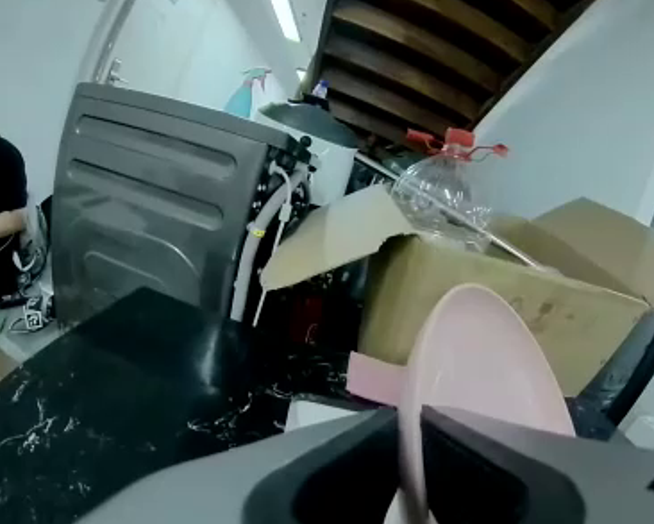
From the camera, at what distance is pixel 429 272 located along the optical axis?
37.5 cm

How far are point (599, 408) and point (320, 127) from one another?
1.815m

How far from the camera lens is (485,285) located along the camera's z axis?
361mm

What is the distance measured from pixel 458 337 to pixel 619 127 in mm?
1230

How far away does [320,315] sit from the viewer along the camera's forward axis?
1.010 metres

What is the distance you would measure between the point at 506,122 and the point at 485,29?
64.5cm

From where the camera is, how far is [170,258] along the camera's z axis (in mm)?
542

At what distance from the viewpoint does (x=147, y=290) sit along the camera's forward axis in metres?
0.419

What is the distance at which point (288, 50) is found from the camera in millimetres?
3217

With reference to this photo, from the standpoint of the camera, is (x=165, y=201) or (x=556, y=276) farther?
(x=165, y=201)

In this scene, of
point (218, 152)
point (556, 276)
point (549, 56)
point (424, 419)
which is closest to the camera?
point (424, 419)

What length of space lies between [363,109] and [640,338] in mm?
2389

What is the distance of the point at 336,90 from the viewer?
1.903 m

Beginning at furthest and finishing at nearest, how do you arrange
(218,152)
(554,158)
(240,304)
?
(554,158), (240,304), (218,152)

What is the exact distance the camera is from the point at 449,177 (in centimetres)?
48.7

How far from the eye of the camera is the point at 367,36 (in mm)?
1470

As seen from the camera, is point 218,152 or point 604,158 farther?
point 604,158

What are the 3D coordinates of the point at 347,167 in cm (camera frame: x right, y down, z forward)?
(8.6, -45.0, 125.4)

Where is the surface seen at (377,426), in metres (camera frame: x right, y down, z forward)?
(0.016, 0.060, 0.088)

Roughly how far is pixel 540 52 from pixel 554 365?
1.755m

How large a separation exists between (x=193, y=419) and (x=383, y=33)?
1974 mm

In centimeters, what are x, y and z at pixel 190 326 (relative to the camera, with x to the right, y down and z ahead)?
(-19.6, 8.8, 37.7)

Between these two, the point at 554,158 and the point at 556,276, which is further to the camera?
the point at 554,158
